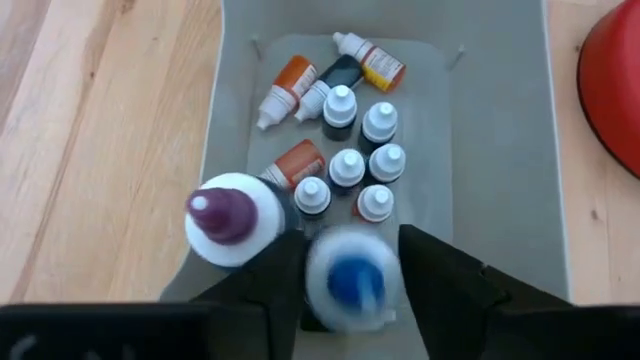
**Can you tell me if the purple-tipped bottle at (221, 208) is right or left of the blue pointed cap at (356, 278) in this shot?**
Left

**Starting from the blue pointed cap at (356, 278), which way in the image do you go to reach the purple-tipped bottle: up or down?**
Up

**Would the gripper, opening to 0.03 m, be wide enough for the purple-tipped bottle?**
Yes

